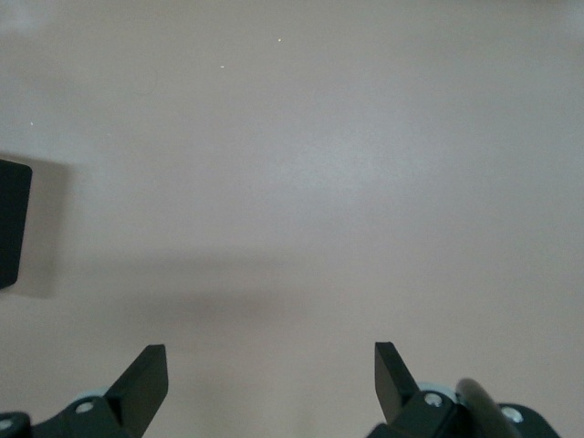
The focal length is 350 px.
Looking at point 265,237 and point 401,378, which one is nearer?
point 401,378

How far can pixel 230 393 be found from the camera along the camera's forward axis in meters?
0.667

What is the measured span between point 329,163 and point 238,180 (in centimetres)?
17.0

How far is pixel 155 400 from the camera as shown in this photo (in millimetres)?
136

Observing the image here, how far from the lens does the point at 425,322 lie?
26.19 inches

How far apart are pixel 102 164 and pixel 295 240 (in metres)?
0.380

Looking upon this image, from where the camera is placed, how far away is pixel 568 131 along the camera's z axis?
0.651 meters

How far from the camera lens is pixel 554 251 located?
26.03 inches

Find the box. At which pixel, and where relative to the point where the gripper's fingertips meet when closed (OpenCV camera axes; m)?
(11,224), offset (-0.478, -0.054, 0.440)

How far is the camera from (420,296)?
0.663m

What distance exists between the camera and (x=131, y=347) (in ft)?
2.165

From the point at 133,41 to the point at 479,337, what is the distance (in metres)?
0.846

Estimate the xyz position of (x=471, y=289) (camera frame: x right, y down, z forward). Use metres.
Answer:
(0.334, 0.131, 0.663)

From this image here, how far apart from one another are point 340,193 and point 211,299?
1.021ft

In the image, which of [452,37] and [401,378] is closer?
[401,378]

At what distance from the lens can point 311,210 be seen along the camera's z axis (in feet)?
2.144

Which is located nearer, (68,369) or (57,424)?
(57,424)

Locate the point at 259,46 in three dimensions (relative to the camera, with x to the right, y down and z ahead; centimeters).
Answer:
(-6.3, -31.7, 63.8)
